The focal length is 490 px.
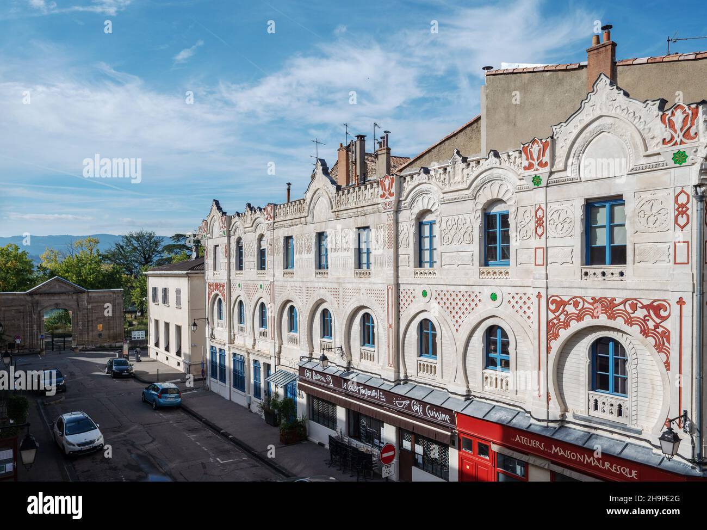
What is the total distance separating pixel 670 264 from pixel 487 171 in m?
5.36

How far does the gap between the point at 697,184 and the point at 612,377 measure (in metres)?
4.58

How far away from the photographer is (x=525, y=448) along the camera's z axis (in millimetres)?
12164

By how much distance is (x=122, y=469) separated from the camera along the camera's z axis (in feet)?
60.2

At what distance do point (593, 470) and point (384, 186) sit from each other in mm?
10644

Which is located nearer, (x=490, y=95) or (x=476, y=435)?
(x=476, y=435)

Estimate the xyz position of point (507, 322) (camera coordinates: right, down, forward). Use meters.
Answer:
(4.22, 1.59, 13.39)

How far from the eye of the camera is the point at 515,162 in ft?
43.1

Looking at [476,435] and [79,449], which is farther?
[79,449]

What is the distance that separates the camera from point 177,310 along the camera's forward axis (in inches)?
1425

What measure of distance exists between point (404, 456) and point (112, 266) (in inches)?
2324

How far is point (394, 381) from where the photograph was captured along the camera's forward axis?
1686cm

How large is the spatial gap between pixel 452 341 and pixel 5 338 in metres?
42.0

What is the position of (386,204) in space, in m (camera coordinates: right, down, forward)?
(1.18, -2.11, 17.12)

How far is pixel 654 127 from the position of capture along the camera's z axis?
1039cm

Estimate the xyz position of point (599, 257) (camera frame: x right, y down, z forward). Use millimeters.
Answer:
(5838, -187, 11555)

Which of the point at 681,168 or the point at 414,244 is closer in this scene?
the point at 681,168

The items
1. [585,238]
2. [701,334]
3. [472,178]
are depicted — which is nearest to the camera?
[701,334]

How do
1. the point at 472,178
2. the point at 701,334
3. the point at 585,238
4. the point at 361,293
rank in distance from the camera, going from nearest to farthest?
the point at 701,334, the point at 585,238, the point at 472,178, the point at 361,293

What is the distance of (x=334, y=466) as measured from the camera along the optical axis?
18422 mm

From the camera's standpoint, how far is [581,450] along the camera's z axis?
36.1 feet

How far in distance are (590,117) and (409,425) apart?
10.2 meters

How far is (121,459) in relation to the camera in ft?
63.7
